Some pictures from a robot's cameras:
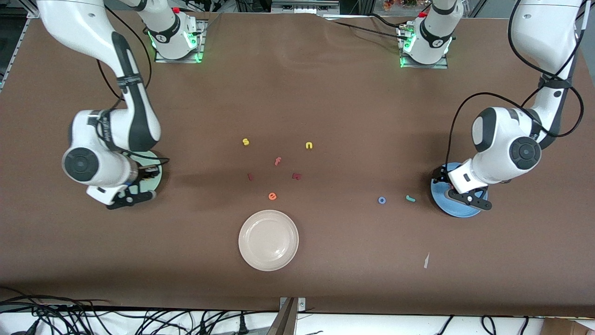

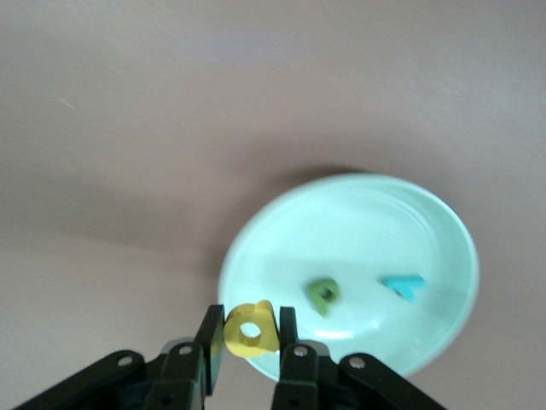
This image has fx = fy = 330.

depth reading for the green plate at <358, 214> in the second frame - 9.9 inches
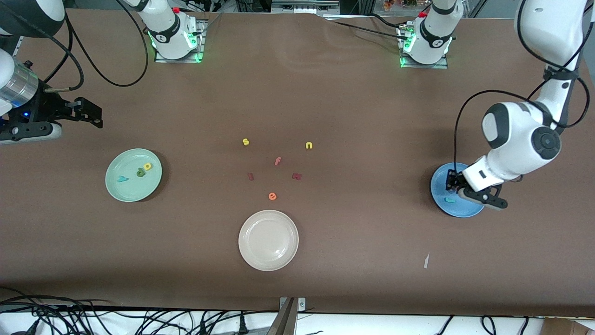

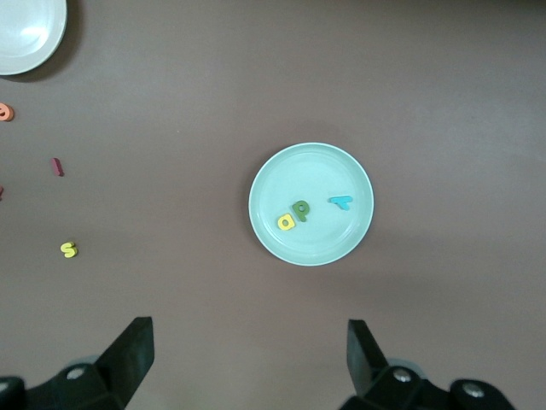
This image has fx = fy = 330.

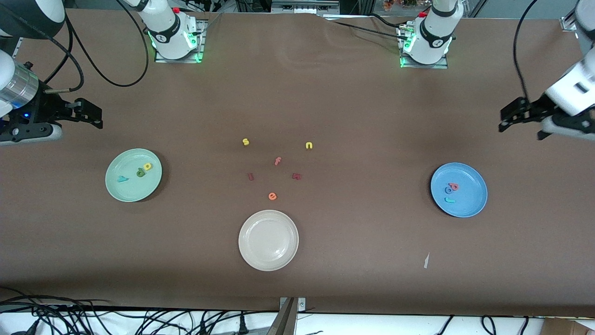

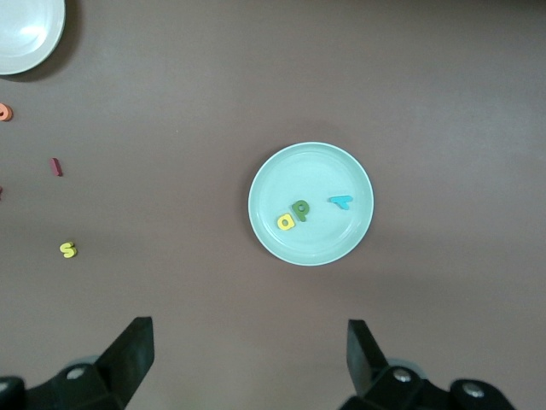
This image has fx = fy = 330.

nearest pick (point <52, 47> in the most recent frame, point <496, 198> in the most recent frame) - point <52, 47> in the most recent frame
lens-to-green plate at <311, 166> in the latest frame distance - 20.8 inches
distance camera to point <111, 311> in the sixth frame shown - 22.6 inches
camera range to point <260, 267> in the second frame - 10.2 inches
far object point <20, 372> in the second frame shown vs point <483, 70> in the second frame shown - point <20, 372> in the second frame shown
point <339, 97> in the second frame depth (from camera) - 8.8 inches
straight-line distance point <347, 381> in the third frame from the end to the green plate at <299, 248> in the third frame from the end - 10.9 inches
